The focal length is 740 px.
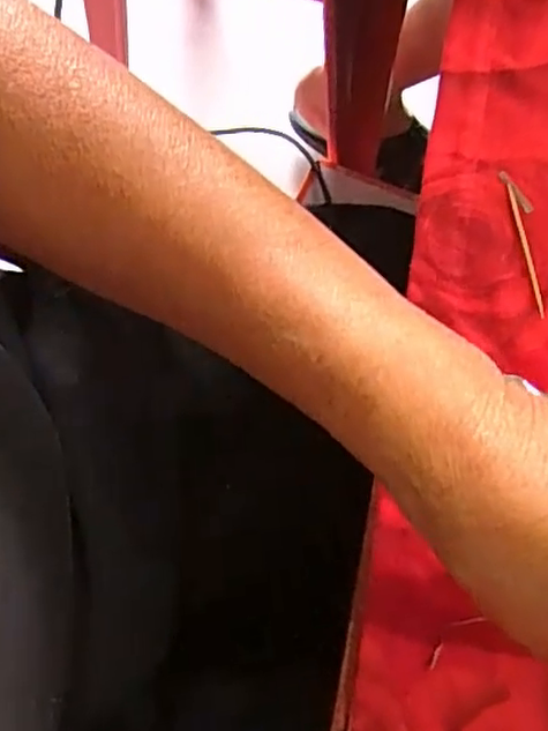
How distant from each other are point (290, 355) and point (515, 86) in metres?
0.203

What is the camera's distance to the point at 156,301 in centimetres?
25.2

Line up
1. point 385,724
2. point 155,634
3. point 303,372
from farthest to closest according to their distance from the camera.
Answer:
point 155,634, point 385,724, point 303,372

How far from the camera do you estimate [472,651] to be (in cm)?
27.2

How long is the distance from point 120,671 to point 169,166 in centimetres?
22.9

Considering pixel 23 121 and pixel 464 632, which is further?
pixel 464 632

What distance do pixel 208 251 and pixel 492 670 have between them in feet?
0.597

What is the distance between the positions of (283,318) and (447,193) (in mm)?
138

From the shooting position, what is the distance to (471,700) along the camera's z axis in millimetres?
268

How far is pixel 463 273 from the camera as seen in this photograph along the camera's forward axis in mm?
309

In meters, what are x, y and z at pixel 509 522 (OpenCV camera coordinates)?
(0.065, 0.043, 0.203)

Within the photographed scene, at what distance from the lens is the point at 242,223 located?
224 millimetres

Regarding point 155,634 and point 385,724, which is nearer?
point 385,724

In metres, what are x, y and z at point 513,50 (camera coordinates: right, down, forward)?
(0.114, -0.149, 0.342)

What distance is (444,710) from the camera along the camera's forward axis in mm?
268

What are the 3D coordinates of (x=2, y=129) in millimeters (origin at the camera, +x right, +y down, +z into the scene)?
(-83, -73, 230)

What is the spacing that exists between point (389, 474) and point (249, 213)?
8.9 cm

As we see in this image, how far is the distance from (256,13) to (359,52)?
0.998ft

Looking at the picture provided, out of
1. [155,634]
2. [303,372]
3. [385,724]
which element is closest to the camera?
[303,372]

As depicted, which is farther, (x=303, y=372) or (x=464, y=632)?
(x=464, y=632)

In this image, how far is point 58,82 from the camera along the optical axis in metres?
0.226

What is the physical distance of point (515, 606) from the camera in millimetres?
214

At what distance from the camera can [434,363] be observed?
8.38 inches
